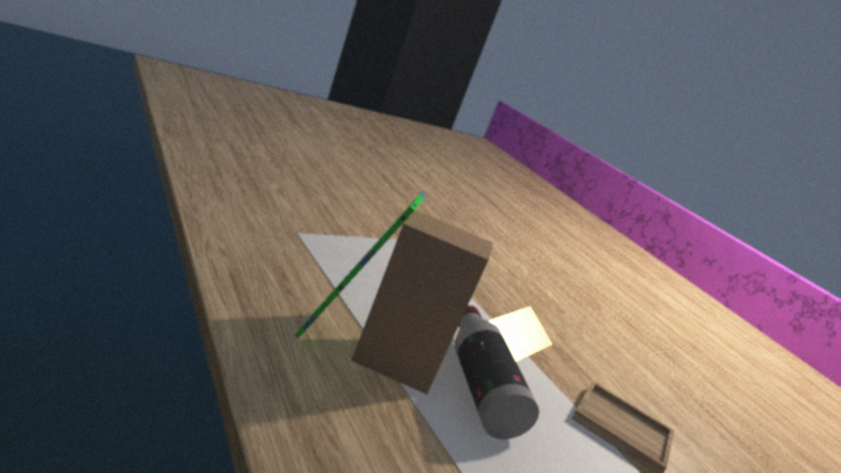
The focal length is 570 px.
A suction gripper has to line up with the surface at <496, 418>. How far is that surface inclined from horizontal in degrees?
90 deg
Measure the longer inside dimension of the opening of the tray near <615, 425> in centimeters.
9 cm
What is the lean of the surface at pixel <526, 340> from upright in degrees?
63 deg
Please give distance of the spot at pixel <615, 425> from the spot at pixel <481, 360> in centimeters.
19 cm
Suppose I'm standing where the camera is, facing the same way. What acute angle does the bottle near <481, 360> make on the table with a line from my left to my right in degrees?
79 deg
